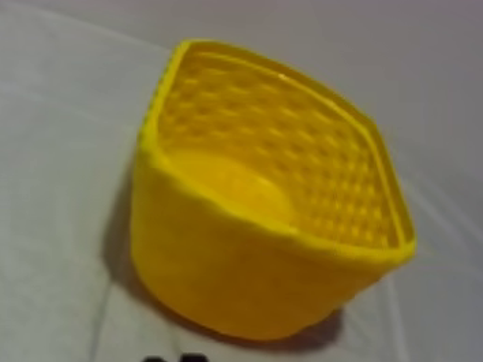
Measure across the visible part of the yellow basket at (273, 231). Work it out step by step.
Actual size ≈ 16.1 cm
Edges: (137, 149), (402, 263)
Apparent size = √((402 − 137)² + (263 − 149)²) = 288 px
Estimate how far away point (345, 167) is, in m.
0.42
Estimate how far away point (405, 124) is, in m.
0.65
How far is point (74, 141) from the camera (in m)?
0.43
